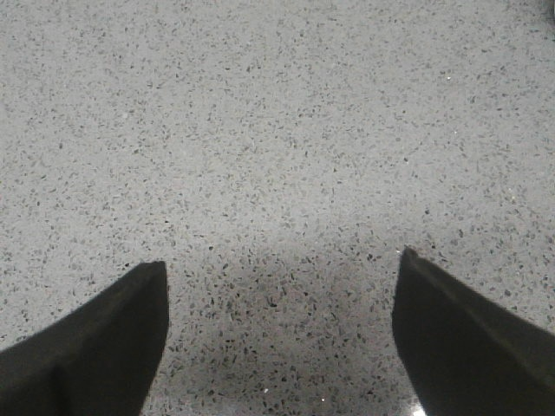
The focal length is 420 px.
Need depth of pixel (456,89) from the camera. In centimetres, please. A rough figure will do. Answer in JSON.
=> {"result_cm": 26}
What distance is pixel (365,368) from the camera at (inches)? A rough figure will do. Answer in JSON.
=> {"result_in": 8}
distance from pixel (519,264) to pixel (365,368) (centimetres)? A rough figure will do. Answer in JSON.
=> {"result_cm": 10}
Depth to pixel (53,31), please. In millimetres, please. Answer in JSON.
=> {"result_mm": 304}
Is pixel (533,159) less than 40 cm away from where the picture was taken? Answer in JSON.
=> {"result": true}
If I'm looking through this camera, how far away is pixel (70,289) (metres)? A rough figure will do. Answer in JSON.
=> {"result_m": 0.23}
